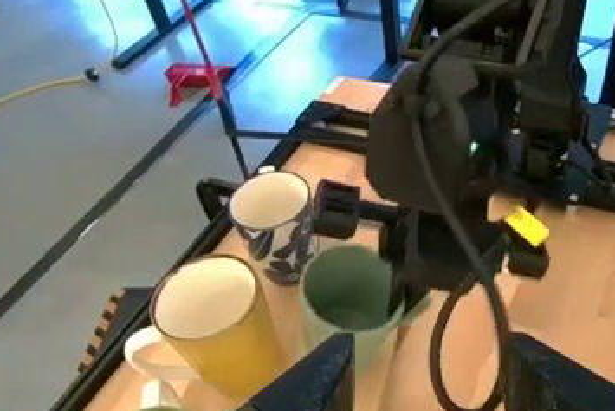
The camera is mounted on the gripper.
finger-to-teal-green mug at pixel (x=347, y=274) gap (cm): 39.6
TCP to the handle at pixel (x=148, y=337) along tool axis (cm): 33.1
side offset from the jaws to the handle at pixel (x=148, y=337) (cm): 20.6 to the left
